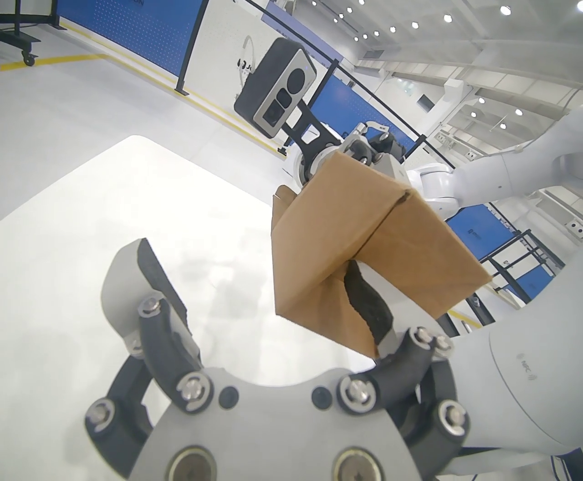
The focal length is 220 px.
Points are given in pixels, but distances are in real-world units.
| point [422, 58]–point [292, 400] distance | 22.0 ft |
| sensor-to-point [221, 151] distance | 6.9 ft |
| point [427, 111] observed depth | 15.0 ft |
